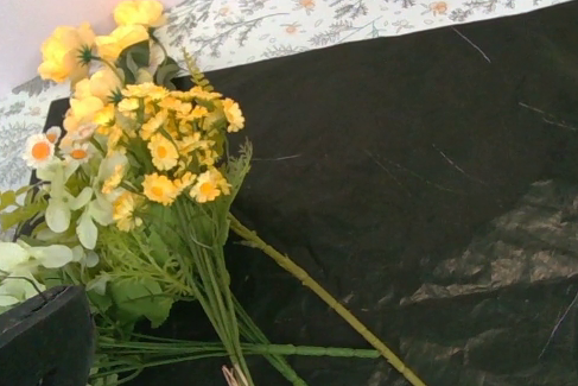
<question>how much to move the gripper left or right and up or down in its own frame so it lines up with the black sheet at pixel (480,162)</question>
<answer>11.8 cm to the right, 12.5 cm down</answer>
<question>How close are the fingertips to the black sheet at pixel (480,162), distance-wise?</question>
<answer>33.5 cm</answer>
